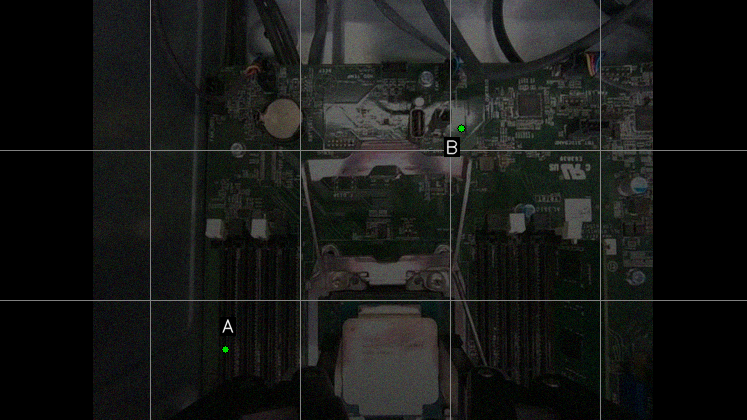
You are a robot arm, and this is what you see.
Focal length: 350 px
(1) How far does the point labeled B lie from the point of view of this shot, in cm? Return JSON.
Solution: {"value_cm": 17.3}
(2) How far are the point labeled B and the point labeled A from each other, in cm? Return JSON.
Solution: {"value_cm": 15.8}
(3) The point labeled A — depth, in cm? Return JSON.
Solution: {"value_cm": 16.7}
